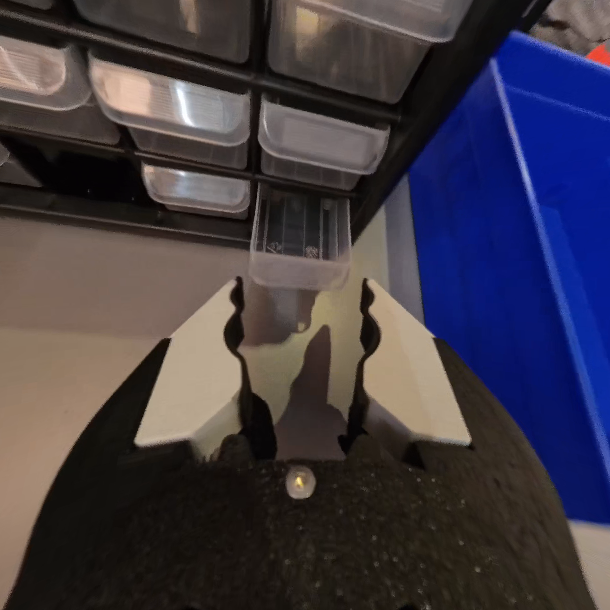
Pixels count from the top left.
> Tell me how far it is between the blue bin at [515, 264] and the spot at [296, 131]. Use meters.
0.124m
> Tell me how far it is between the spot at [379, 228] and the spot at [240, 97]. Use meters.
0.162m
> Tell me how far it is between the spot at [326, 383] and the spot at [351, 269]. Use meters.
0.094m
